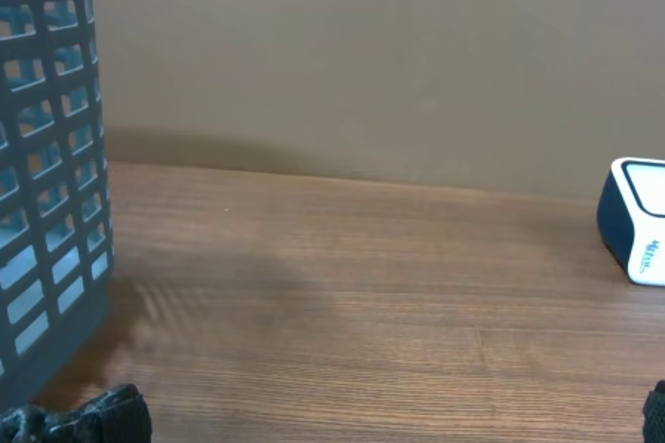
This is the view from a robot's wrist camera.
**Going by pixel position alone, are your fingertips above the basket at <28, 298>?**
no

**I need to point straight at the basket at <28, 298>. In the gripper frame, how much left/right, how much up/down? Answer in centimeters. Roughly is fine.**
left by 20 centimeters, then down by 7 centimeters

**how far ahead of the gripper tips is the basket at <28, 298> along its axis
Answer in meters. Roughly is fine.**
0.15 meters

